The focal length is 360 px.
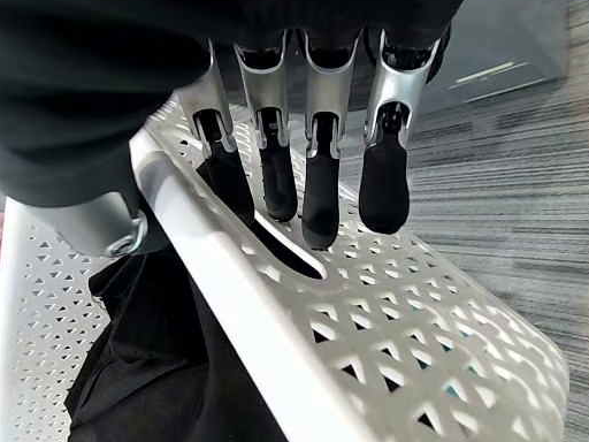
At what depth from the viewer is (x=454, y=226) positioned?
2.785 ft

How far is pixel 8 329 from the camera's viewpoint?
0.216m

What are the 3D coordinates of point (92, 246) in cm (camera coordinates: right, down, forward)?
(-5.9, 0.8, 10.7)

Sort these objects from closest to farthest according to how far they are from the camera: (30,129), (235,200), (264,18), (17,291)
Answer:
(264,18) < (30,129) < (235,200) < (17,291)

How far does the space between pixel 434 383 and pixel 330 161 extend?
0.279ft

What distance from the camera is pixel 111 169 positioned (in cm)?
8.5

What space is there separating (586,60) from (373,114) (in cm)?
79.0

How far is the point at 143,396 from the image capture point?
138 millimetres

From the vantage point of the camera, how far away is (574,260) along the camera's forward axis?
2.229 ft

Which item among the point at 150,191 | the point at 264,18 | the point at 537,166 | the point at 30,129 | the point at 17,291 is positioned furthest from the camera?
the point at 537,166

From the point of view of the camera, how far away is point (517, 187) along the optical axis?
75.1 centimetres

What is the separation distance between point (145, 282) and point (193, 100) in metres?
0.086

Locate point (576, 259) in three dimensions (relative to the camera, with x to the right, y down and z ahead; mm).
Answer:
(525, 72, 676)

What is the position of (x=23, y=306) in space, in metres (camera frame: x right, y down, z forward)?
(-0.162, 0.051, 0.217)

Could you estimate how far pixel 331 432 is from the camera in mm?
53

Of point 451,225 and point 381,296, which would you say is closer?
point 381,296

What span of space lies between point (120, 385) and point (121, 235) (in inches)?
3.13

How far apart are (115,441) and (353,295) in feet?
0.364

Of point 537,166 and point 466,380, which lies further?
point 537,166

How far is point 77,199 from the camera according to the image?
84 mm

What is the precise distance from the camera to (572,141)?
67.9cm
